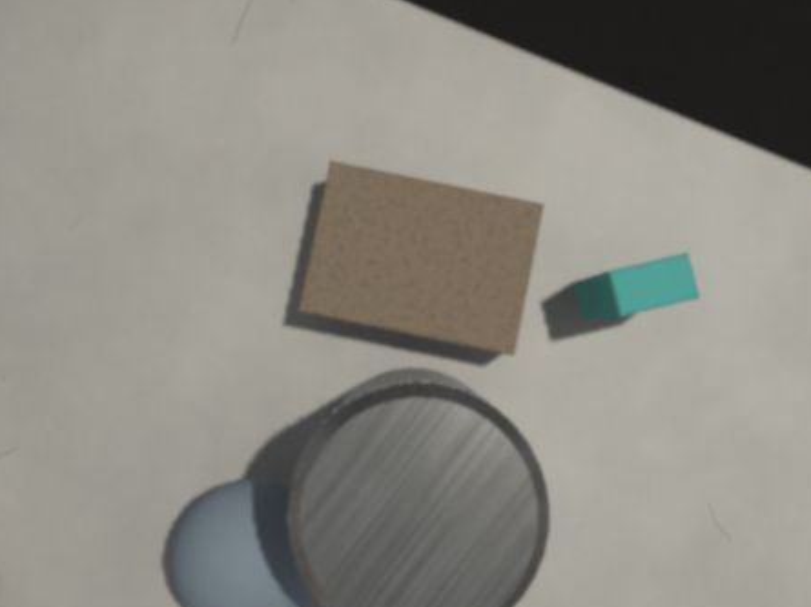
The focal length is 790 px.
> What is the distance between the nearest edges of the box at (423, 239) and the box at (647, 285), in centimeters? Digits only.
2
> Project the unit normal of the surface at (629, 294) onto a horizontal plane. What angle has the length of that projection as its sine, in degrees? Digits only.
0
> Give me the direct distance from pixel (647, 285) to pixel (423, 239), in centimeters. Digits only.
8
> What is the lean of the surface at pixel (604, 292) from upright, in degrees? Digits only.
0
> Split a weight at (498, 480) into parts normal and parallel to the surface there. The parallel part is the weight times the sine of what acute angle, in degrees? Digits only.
0
